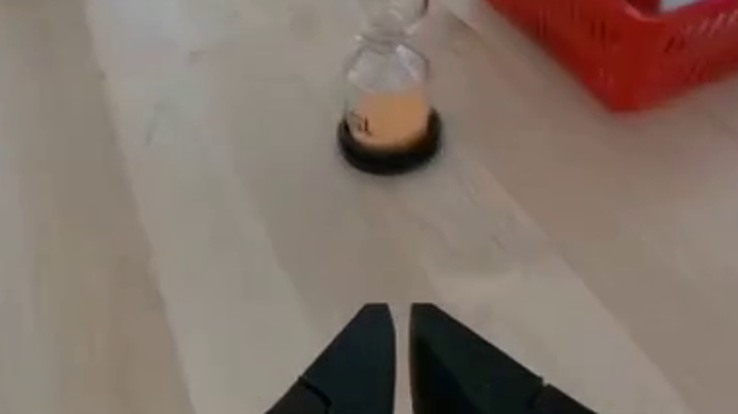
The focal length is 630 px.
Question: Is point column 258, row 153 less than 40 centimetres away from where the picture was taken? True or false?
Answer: true

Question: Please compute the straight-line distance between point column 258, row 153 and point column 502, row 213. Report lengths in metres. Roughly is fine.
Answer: 0.11 metres

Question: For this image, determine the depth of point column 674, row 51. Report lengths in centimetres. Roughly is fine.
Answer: 26 centimetres

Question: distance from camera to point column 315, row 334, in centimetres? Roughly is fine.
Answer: 22 centimetres

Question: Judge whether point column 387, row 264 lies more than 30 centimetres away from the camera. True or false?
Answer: false

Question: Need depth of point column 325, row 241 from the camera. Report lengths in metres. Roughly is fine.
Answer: 0.25 metres

